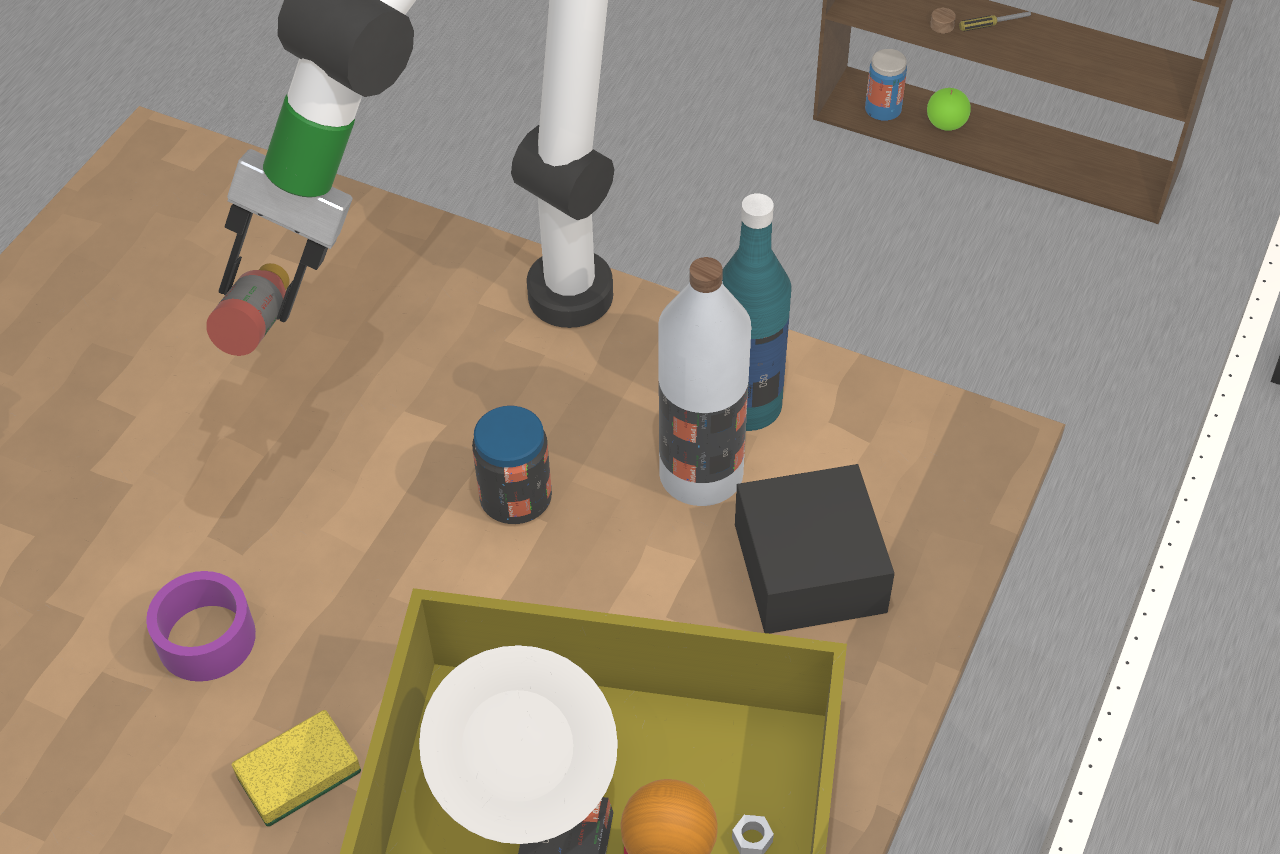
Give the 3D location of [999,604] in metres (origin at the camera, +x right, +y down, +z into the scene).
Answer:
(0.559, 0.276, 2.833)

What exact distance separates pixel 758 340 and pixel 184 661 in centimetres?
63.8

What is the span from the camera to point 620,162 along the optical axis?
3444 mm

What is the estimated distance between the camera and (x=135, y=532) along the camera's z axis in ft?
6.124

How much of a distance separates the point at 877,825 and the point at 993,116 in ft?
6.975

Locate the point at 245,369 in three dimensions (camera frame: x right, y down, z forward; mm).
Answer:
(-433, -63, 1998)

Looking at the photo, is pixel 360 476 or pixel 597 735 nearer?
pixel 597 735

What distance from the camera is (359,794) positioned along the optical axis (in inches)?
61.09

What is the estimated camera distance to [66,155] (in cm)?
347.5

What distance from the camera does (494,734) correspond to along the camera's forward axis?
1603 millimetres

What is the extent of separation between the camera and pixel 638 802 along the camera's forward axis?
1538 millimetres

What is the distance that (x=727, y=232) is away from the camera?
332.9 centimetres

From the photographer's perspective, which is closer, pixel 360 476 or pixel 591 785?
pixel 591 785

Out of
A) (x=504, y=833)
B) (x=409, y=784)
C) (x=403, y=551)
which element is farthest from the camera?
(x=403, y=551)

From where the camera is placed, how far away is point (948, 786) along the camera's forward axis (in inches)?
104.12

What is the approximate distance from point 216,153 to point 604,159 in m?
0.584

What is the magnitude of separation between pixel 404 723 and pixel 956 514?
60.5cm
